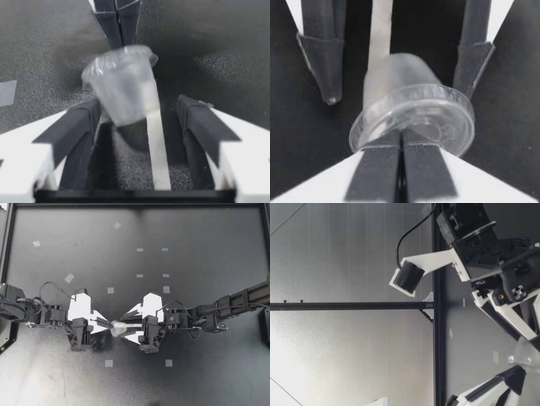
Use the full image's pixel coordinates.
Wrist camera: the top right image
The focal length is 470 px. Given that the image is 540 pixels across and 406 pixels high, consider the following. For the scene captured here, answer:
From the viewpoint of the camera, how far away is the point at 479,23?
0.512 feet

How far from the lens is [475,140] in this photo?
191mm

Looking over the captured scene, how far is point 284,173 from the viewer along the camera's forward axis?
179mm

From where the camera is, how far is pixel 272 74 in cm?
19.5

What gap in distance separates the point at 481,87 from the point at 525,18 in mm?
43

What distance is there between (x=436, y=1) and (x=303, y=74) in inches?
2.71

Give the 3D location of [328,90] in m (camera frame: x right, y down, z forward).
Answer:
(-0.028, -0.004, 0.174)

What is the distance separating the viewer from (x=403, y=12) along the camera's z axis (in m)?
0.212

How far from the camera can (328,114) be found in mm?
190

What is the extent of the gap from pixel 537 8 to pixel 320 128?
0.375ft

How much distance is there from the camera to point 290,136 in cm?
18.5

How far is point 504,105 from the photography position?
0.199 meters

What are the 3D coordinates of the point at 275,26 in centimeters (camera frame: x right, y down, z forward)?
(-5.6, -3.2, 20.4)
